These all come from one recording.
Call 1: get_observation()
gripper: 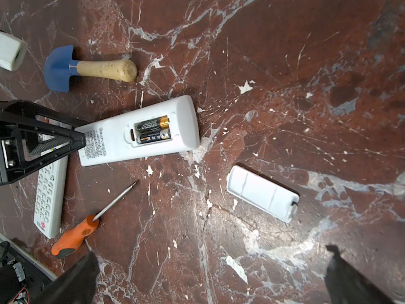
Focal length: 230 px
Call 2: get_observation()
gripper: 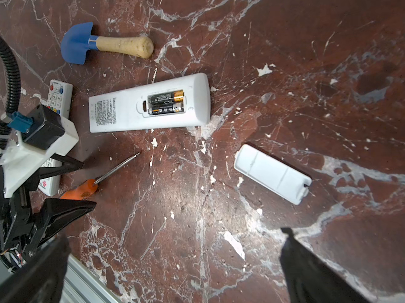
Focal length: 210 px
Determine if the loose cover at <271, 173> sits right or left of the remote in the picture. Right
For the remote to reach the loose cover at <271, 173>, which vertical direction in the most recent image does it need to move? Down
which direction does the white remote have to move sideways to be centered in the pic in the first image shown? Right
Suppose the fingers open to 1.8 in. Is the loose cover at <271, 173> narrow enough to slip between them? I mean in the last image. Yes
